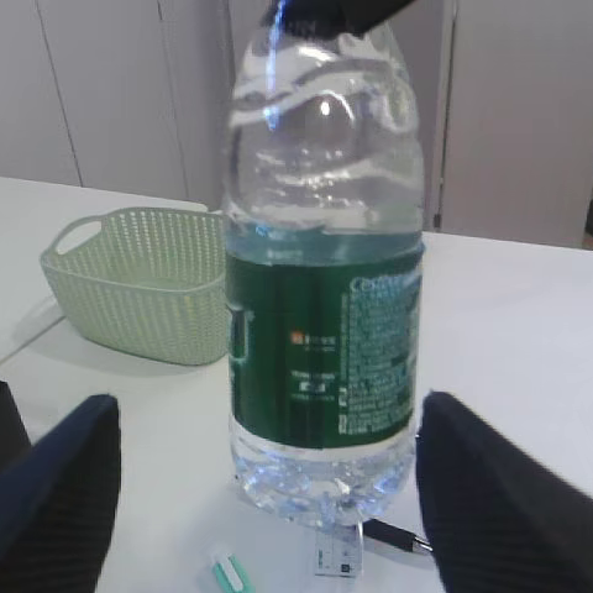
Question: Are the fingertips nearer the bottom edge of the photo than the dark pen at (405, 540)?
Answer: no

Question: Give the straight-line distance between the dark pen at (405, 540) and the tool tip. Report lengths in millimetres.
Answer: 305

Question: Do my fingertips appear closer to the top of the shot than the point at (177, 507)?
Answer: yes

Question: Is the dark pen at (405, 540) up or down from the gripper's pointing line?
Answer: down

